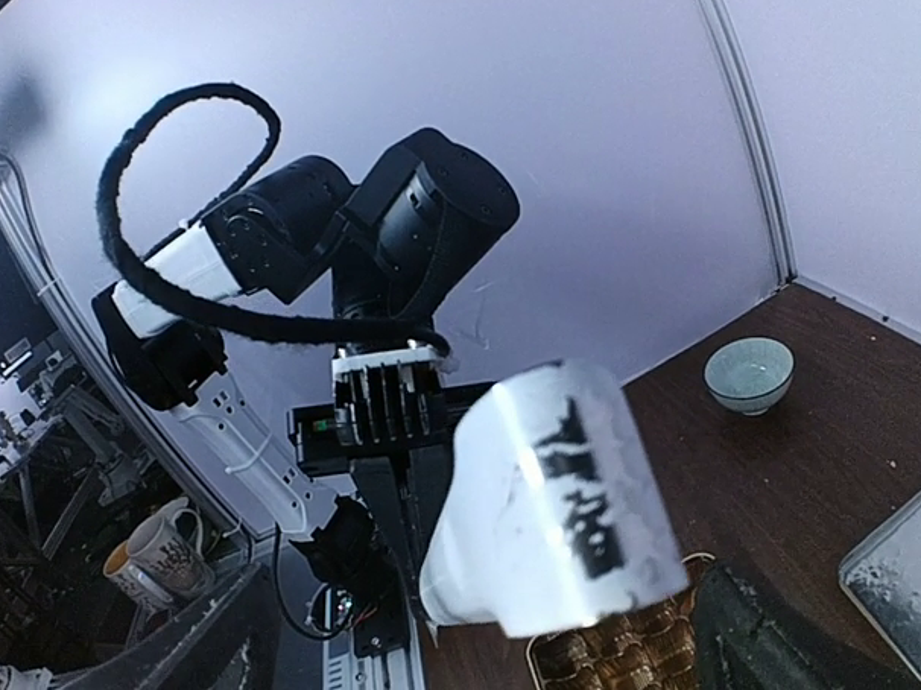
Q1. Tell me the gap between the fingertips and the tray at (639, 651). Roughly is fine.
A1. ~382 mm

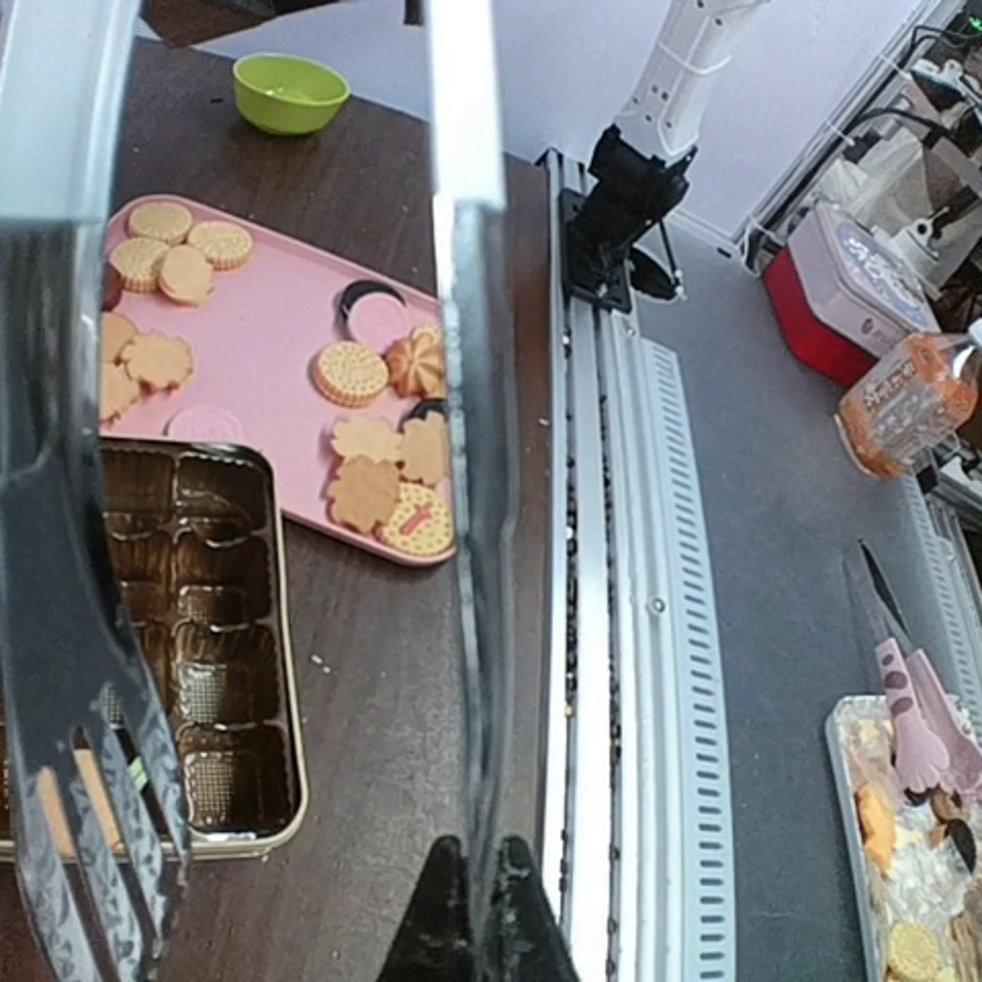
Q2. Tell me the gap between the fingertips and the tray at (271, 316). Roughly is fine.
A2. ~411 mm

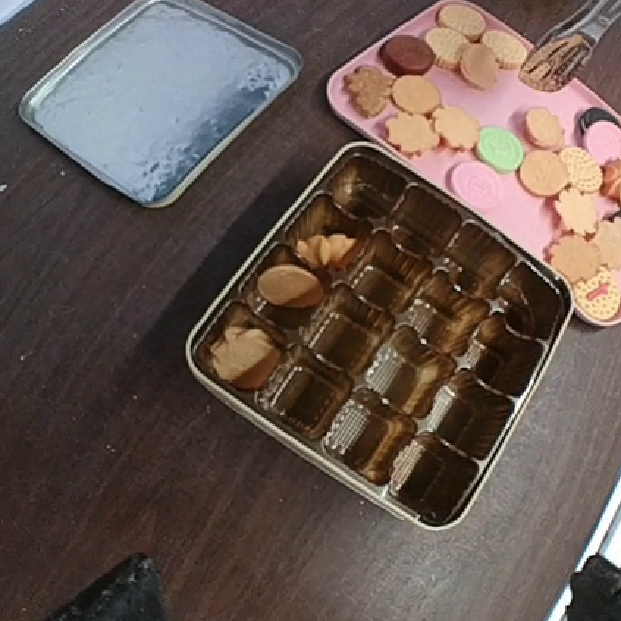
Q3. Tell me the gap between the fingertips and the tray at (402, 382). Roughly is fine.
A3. ~229 mm

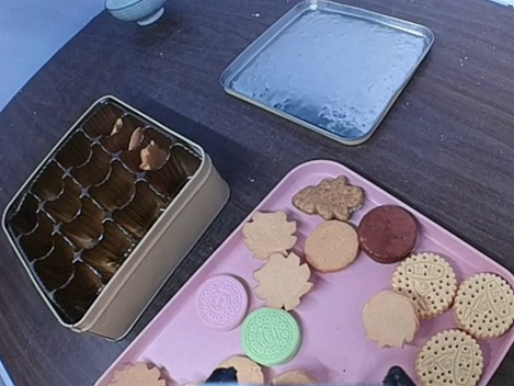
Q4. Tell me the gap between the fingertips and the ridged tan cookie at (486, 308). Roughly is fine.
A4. ~189 mm

